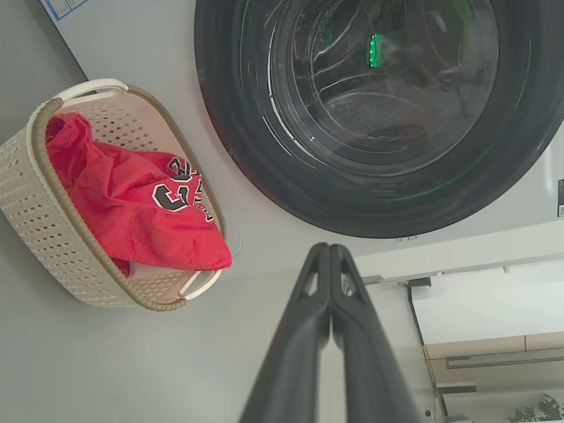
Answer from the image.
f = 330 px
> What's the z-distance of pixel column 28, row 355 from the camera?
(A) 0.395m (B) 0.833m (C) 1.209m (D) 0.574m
A
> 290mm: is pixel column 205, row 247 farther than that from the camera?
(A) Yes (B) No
A
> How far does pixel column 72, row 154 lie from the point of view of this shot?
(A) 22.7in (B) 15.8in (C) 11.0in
B
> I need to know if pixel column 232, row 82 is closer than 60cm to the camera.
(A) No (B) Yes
B
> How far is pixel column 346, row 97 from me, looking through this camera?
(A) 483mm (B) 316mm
A
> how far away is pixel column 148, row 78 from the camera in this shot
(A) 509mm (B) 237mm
A
